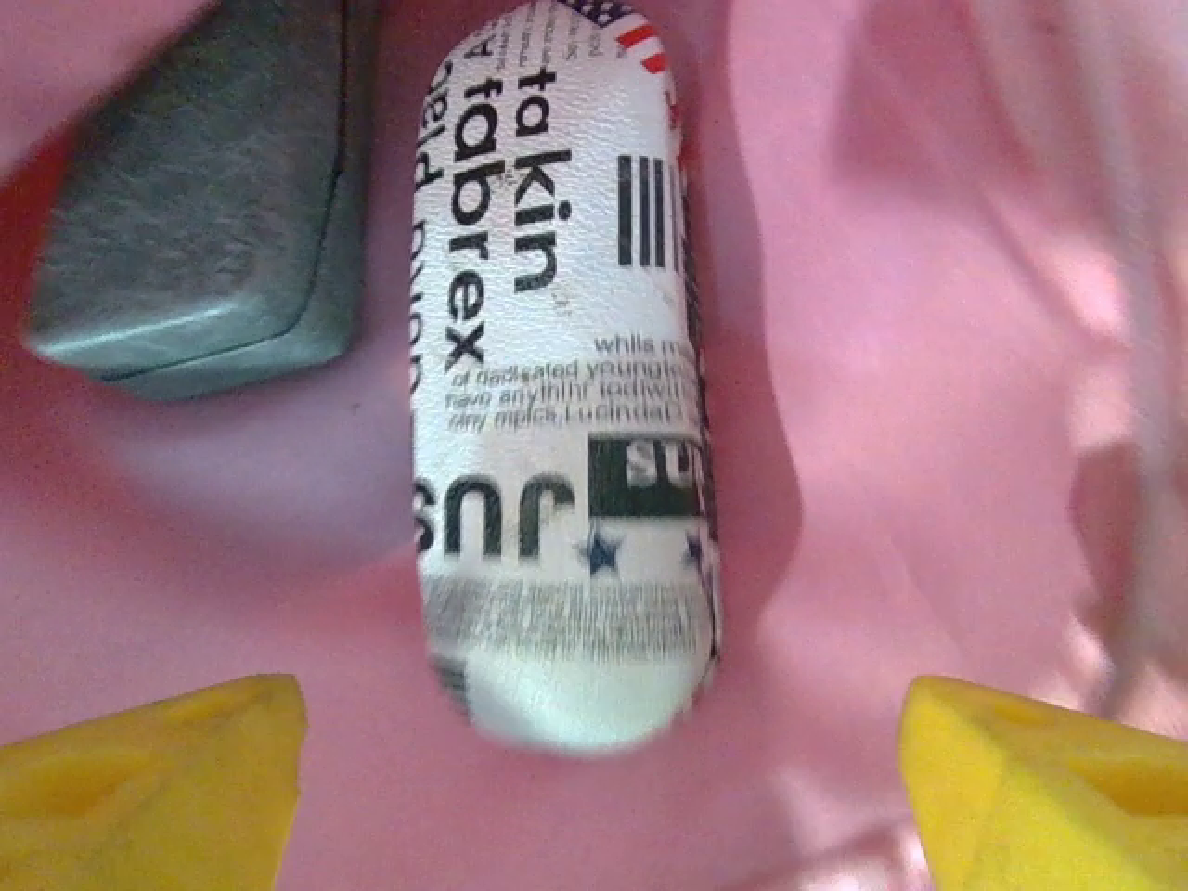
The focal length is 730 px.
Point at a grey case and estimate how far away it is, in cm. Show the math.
Pixel: (205, 205)
Opposite edges: (61, 191), (365, 205)
Apparent size = sqrt((365 - 61)**2 + (205 - 191)**2) = 304 px
True size ~ 7.0 cm
Distance = focal length * true size / apparent size = 730 * 7.0 / 304 = 16.8 cm
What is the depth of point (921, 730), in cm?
8.9
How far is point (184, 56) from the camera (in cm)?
17.2
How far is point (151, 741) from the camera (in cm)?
7.3
